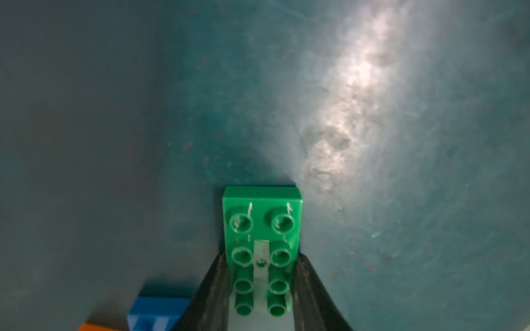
What's the fingertip-to-target distance if the target is the dark blue rectangular brick located at x=157, y=314?
[A] 4.5 inches
[B] 2.3 inches
B
What's the fingertip-to-target distance if the target is the dark green rectangular plastic brick located at x=262, y=215?
[A] 1.5 inches
[B] 0.7 inches
A
